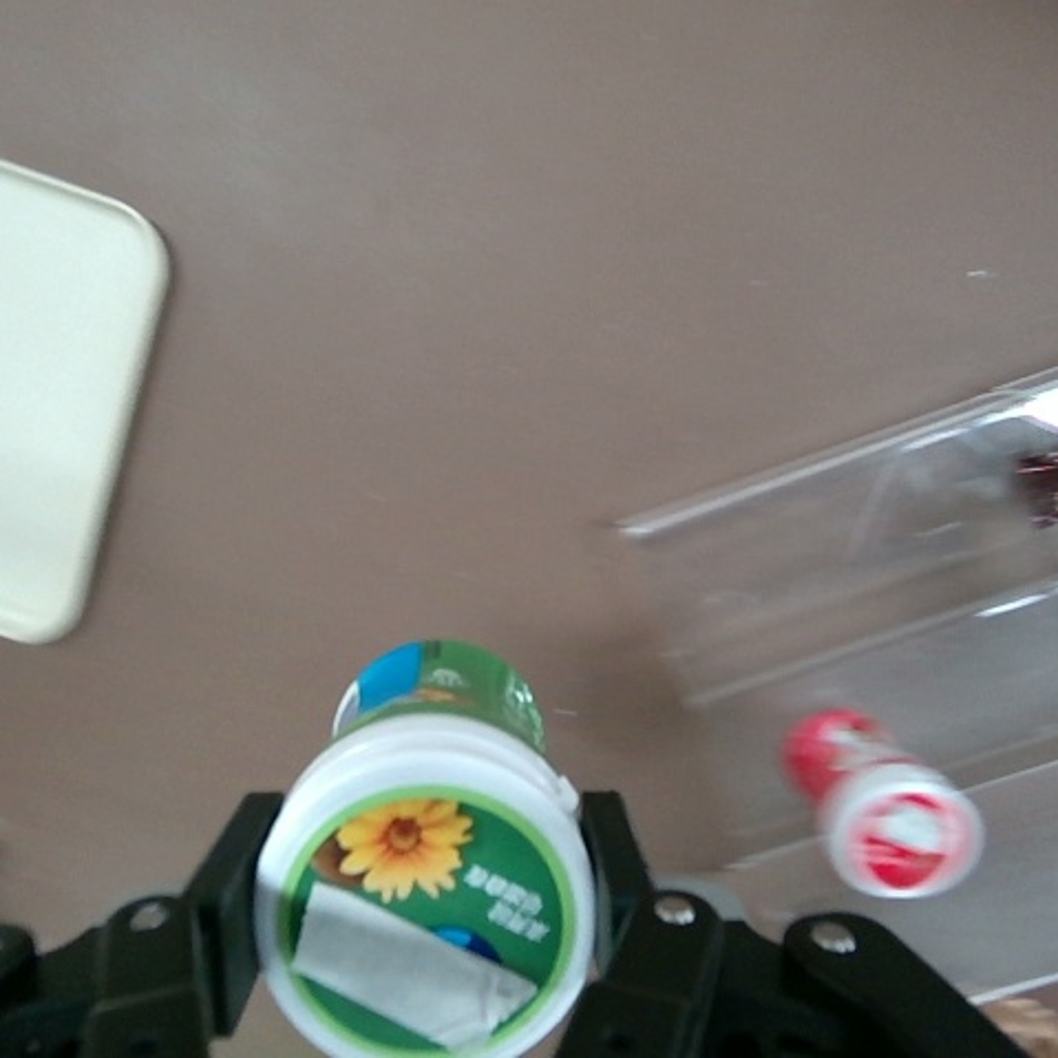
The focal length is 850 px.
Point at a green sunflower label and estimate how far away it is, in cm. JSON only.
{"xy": [427, 908], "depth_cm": 12.9}
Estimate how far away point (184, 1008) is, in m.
0.087
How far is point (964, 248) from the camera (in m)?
0.474
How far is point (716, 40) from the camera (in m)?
0.459
